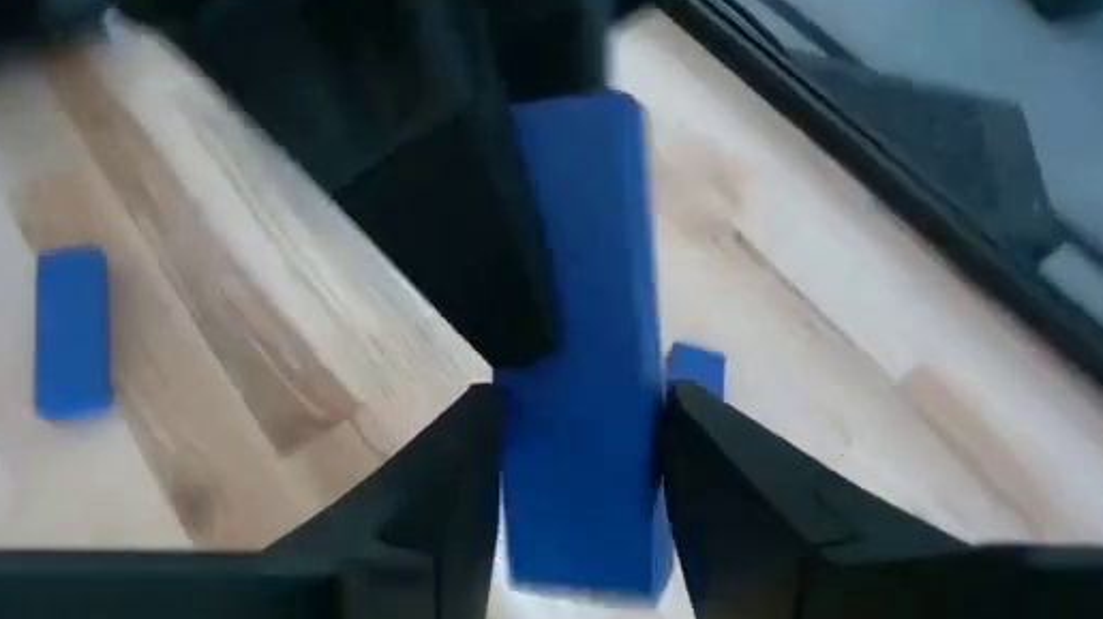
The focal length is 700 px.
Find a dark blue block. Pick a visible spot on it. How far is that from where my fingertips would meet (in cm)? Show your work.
Where the fingertips would meet: at (576, 414), depth: about 10.9 cm
Dark blue block: at (69, 294), depth: about 29.1 cm
Forward = object depth - fingertip depth = 29.1 - 10.9 = 18.2 cm
Right of the fingertips: about -19.6 cm
Down from the fingertips: about -1.9 cm
Straight-line distance = sqrt(forward^2 + right^2 + down^2) = sqrt(18.2^2 + (-19.6)^2 + (-1.9)^2) = 26.8 cm
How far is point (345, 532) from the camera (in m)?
0.06
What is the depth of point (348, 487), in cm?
28.2
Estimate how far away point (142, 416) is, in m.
0.28
